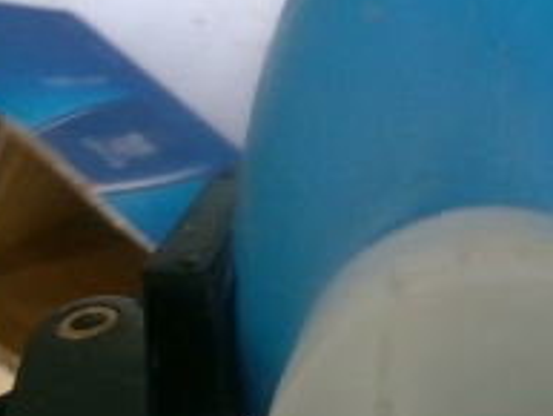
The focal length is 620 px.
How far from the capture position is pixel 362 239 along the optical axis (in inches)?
2.71

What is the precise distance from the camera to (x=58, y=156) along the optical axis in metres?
0.28

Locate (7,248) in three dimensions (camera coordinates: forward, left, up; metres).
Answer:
(0.360, 0.140, -0.020)

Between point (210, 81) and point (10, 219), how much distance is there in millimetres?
154

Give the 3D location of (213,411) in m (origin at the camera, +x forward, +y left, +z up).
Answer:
(0.082, 0.007, -0.025)

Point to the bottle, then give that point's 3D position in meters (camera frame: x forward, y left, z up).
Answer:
(477,76), at (0.068, -0.023, 0.015)

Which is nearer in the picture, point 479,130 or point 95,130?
point 479,130

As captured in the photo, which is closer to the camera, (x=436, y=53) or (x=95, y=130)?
(x=436, y=53)

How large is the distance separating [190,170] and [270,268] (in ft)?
0.95

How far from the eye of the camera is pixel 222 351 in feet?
0.27

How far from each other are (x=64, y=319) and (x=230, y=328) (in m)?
0.02

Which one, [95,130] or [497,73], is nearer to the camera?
[497,73]

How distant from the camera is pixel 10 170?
331 mm

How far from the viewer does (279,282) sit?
7.6 centimetres

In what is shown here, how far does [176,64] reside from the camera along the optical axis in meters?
0.44

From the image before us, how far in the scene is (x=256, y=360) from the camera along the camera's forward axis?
7.9 cm

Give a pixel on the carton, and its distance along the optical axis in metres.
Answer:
[84, 124], 0.320 metres

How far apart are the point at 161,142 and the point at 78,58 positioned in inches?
2.81

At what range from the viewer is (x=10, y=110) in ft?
0.91
